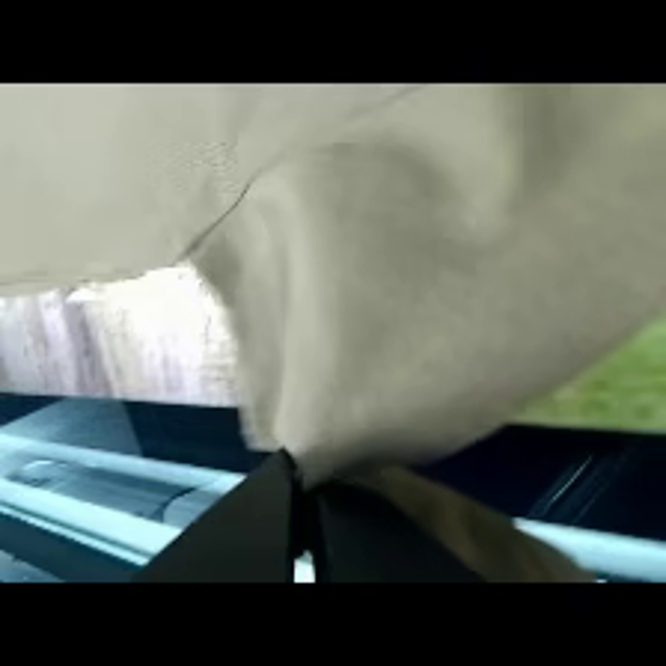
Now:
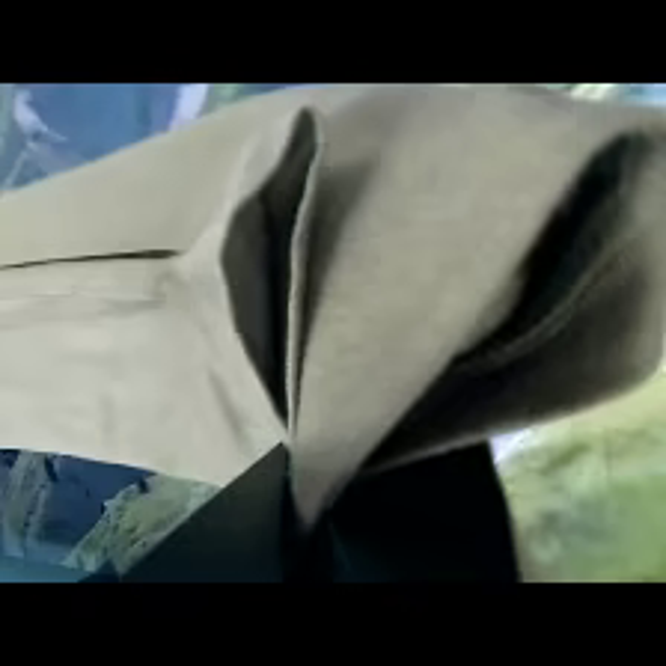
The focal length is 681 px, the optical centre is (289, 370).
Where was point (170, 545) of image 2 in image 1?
on the gripper
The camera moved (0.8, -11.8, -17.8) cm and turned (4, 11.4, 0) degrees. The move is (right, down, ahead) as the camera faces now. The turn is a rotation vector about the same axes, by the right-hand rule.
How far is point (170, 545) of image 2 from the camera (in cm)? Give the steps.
Same point in image 1: it moves with the camera, so can't triangulate
Depth ≈ 10.9 cm
